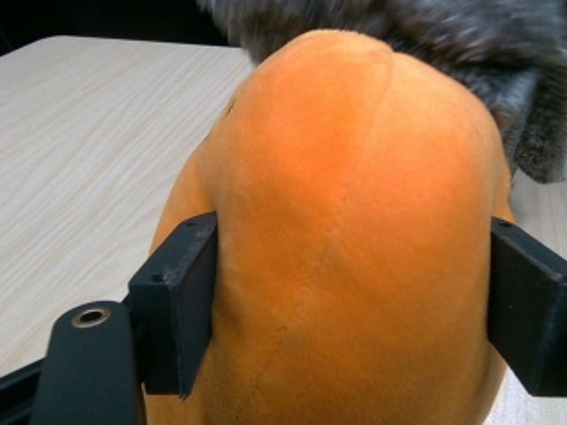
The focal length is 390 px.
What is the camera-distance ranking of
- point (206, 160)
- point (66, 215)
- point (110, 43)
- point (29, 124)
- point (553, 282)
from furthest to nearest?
1. point (110, 43)
2. point (29, 124)
3. point (66, 215)
4. point (206, 160)
5. point (553, 282)

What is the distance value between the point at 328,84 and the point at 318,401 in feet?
0.19

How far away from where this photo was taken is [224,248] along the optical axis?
3.15 inches

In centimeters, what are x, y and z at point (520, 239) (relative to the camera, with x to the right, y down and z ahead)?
(5.1, 0.6, 7.9)

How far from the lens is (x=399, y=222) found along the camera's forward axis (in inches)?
2.59

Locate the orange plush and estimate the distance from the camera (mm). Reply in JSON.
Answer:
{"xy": [349, 239], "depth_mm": 67}

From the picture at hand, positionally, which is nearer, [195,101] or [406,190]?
[406,190]

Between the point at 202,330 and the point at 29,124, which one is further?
the point at 29,124

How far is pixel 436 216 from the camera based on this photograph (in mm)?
67

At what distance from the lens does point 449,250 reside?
0.07 meters

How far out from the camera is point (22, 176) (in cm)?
28.9

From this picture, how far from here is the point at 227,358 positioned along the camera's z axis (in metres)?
0.08

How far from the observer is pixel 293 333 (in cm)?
6.9

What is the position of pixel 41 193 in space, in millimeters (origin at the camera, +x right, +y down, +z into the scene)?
(-164, -13, 271)

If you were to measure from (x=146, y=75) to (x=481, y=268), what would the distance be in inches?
15.89

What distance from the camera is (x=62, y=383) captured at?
5.3cm

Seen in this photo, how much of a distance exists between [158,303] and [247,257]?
0.058ft

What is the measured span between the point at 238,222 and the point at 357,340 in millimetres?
32
